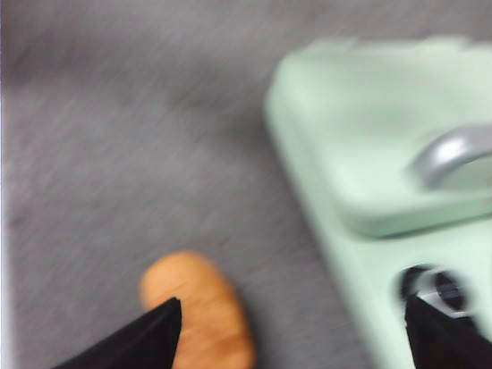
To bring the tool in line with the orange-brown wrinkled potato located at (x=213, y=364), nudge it left.
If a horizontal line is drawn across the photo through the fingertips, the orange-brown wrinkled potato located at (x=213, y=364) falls below it.
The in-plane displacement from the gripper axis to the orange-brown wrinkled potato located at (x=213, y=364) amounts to 4.7 centimeters left and 9.2 centimeters down.
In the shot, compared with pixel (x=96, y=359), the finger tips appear higher.
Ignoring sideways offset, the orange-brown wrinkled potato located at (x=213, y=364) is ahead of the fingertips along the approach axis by 8.0 centimeters.
